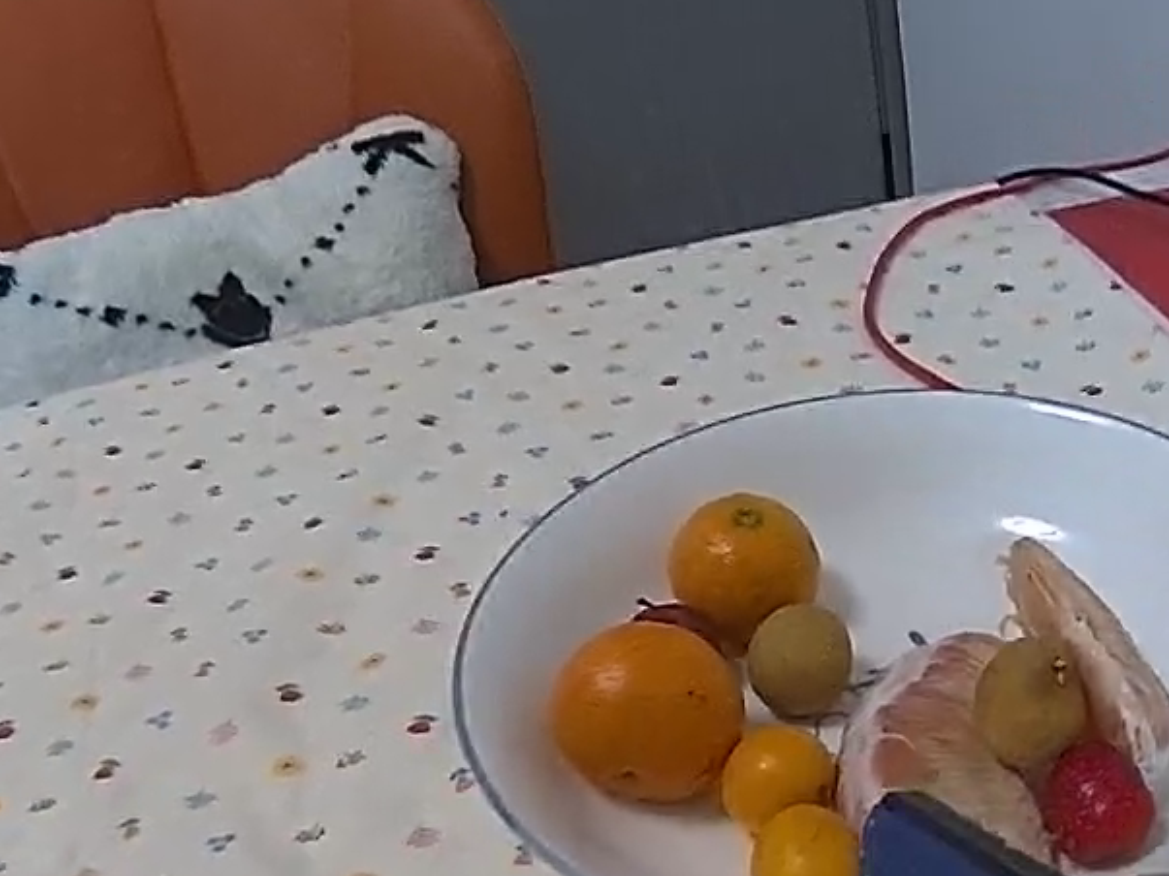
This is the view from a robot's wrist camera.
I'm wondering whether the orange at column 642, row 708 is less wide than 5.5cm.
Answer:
Yep
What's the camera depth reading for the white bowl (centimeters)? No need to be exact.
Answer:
About 38cm
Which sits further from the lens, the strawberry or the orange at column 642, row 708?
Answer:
The orange
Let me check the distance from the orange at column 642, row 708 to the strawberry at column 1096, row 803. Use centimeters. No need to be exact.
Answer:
About 10cm
